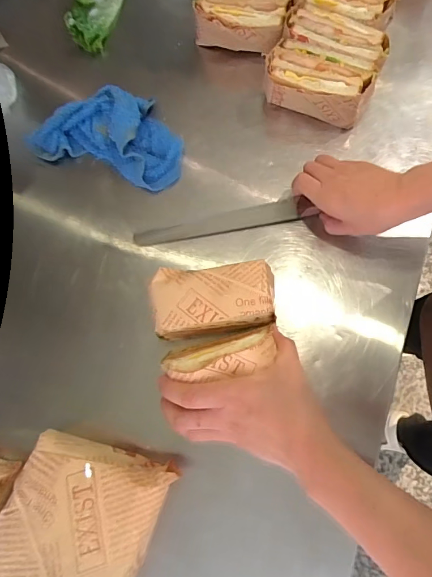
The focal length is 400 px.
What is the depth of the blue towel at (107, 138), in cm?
51.3
